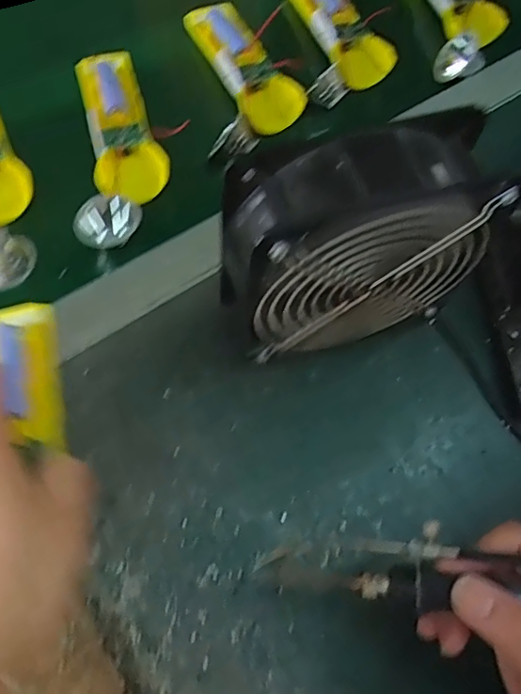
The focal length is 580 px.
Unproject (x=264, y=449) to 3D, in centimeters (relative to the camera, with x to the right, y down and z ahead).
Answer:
(0.3, 6.5, 36.9)

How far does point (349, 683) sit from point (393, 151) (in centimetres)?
27.0

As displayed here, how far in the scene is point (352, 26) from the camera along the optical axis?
464 mm

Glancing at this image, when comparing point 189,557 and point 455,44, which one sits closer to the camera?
point 189,557

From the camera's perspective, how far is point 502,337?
0.395 meters

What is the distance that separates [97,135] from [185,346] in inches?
6.88

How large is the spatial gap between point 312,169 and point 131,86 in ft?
0.806

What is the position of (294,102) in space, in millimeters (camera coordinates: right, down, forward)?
(27, -189, 442)

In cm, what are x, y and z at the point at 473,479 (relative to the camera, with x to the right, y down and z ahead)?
(13.1, 8.1, 36.5)

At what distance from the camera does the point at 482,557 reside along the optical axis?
0.275 meters

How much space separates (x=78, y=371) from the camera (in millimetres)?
374

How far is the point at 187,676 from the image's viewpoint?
31.4 centimetres

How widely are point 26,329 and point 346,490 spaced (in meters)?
0.215

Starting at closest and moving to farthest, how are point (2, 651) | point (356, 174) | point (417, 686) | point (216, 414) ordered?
1. point (2, 651)
2. point (356, 174)
3. point (417, 686)
4. point (216, 414)

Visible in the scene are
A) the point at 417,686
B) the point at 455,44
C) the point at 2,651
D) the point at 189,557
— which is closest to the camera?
the point at 2,651

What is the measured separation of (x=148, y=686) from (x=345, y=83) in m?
0.431

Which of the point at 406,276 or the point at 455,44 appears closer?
the point at 406,276

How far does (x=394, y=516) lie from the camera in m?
0.355

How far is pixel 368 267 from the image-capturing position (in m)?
0.310

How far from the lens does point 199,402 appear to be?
37.4 cm

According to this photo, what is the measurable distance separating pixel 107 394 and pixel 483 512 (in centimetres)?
24.4

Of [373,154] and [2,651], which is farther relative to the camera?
[373,154]

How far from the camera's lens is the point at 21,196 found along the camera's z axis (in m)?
0.406
